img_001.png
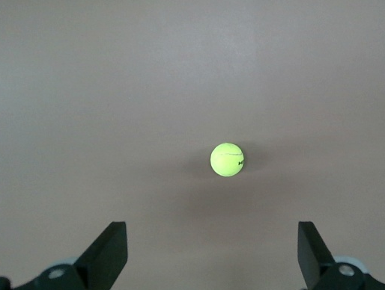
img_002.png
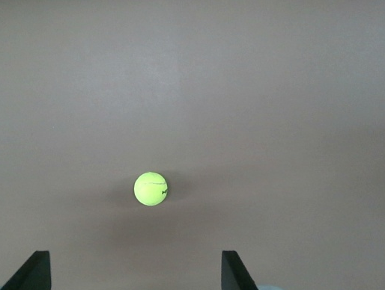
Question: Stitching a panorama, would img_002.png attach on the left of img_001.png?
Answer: no

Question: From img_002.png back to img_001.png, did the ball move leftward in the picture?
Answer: no

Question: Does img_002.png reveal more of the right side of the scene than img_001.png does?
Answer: yes

